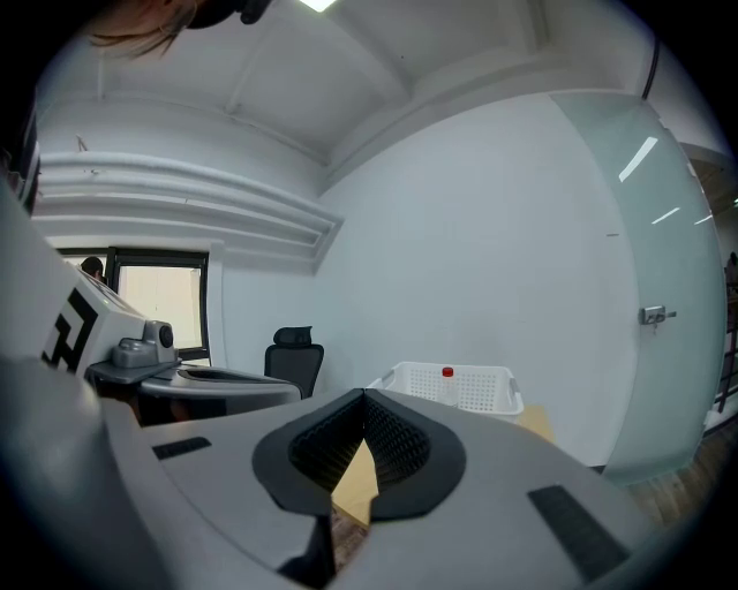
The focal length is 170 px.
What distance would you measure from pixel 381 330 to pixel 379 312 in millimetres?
131

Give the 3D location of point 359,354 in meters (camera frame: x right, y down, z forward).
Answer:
(-0.082, 0.460, 1.441)

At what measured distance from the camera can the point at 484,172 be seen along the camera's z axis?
0.810 meters

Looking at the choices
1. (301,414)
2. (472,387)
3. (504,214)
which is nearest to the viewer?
(301,414)

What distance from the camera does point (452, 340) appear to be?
976mm

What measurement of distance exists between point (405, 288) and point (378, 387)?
2.685 feet

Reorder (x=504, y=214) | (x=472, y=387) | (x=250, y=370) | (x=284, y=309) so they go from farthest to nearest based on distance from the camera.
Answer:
(x=284, y=309)
(x=250, y=370)
(x=504, y=214)
(x=472, y=387)

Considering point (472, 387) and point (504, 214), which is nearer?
point (472, 387)

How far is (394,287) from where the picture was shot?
4.022ft

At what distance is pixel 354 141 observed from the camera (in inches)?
63.42

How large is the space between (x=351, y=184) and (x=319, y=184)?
0.628 m

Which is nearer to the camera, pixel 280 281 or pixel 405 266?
pixel 405 266

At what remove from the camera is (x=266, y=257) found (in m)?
1.468

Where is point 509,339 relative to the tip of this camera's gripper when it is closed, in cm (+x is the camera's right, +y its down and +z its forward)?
(76.3, 15.8, 67.5)

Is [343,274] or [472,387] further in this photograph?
[343,274]

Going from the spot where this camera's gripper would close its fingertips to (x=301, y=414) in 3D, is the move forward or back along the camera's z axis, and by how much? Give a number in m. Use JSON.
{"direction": "back", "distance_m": 0.031}

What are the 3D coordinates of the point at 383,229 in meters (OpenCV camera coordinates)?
(0.111, -0.541, 1.279)

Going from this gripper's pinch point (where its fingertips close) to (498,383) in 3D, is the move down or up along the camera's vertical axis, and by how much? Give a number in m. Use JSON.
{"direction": "down", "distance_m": 0.201}

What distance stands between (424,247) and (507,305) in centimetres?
60.9

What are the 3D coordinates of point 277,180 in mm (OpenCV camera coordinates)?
(-946, -1242, 1472)

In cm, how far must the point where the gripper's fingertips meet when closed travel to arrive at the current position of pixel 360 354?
138.6

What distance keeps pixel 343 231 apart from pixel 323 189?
833mm

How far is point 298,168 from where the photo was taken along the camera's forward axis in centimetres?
164.3

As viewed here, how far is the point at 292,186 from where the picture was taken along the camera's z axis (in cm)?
159.3

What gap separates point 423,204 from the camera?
42.29 inches

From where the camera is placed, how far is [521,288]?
0.745 m

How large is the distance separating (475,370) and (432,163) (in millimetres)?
1315
